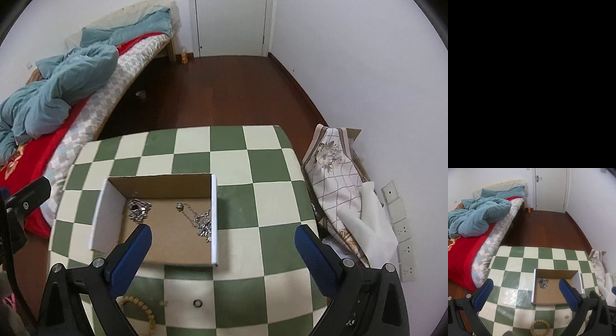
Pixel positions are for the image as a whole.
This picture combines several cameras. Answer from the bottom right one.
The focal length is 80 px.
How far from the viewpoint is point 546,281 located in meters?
0.310

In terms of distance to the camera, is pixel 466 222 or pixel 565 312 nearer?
pixel 565 312

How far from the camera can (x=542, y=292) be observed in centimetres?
28.1

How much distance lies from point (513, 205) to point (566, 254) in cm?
99.0

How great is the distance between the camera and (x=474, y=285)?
1.097 feet

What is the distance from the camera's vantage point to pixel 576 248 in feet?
3.576

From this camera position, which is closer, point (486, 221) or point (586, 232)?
point (486, 221)

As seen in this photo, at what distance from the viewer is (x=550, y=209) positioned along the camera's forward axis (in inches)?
78.13

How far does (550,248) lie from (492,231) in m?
0.430

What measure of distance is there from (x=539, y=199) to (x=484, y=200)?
1.534 meters

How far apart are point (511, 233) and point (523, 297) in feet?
3.796

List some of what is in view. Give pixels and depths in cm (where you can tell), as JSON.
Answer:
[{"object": "bead bracelet", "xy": [540, 327]}, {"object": "tabletop", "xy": [512, 278], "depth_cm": 32.2}]

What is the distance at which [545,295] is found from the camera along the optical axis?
27.3cm

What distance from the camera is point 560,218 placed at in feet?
5.734

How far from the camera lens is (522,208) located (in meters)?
2.005

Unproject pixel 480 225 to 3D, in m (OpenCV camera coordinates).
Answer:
(-0.315, -0.169, 0.403)

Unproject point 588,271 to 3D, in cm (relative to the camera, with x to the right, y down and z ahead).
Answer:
(30.7, 10.0, 33.9)
